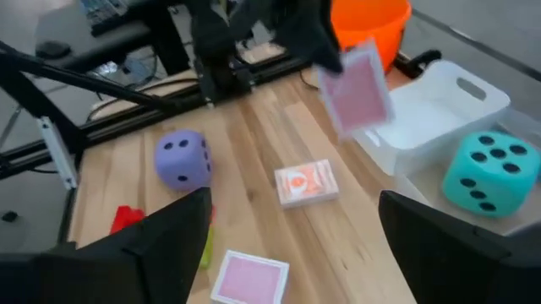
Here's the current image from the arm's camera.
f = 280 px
the pink-backed card at 356,96 approach depth from the fingertips = 19.9 centimeters
claw alignment to the pink-backed card at 356,96 = right 8.1 centimeters; up 0.9 centimeters
